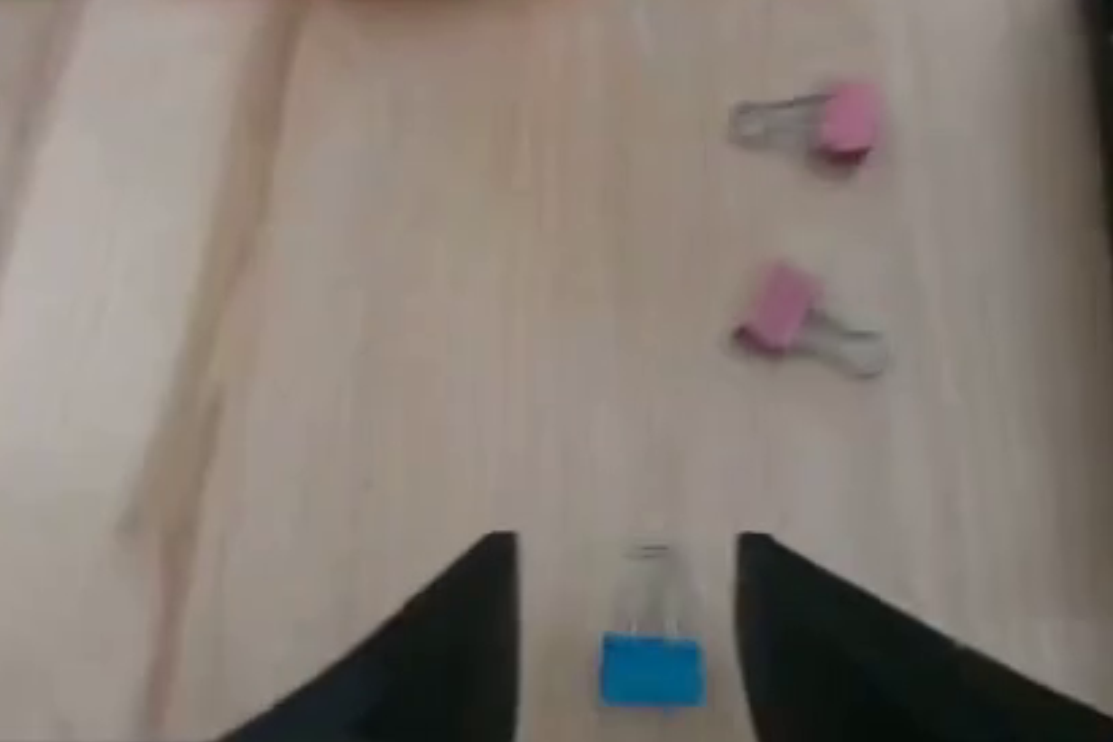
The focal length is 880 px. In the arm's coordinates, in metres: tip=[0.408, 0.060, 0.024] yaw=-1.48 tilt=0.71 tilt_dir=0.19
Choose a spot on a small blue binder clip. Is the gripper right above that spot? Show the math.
Small blue binder clip: at (651, 653)
Spot straight below the gripper: (620, 606)
Offset right in the image ≈ 0.004 m
Offset up in the image ≈ -0.007 m
Image right, in the arm's axes = (cos(yaw), sin(yaw)) = (cos(-1.48), sin(-1.48)) = (0.091, -0.996)
Image up, in the arm's axes = (-sin(yaw), cos(yaw)) = (0.996, 0.091)
Move = offset right · image right + offset up · image up = 0.004 · (0.091, -0.996) + (-0.007) · (0.996, 0.091) = (-0.007, -0.005) m
New position = tip + move = (0.408, 0.060) + (-0.007, -0.005) = (0.401, 0.055) m
Length of the move = √((-0.007)² + (-0.005)²) = 0.009 m
Lined up (within 0.02 m)? 0.009 < 0.02, so yes
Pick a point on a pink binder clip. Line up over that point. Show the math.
Pink binder clip: at (789, 329)
Spot straight below the gripper: (620, 606)
Offset right in the image ≈ 0.030 m
Offset up in the image ≈ 0.045 m
Image right, in the arm's axes = (cos(yaw), sin(yaw)) = (cos(-1.48), sin(-1.48)) = (0.091, -0.996)
Image up, in the arm's axes = (-sin(yaw), cos(yaw)) = (0.996, 0.091)
Move = offset right · image right + offset up · image up = 0.030 · (0.091, -0.996) + 0.045 · (0.996, 0.091) = (0.048, -0.026) m
New position = tip + move = (0.408, 0.060) + (0.048, -0.026) = (0.456, 0.034) m
Length of the move = √(0.048² + (-0.026)²) = 0.055 m
Lined up already (within 0.02 m)? 0.055 ≥ 0.02, so no
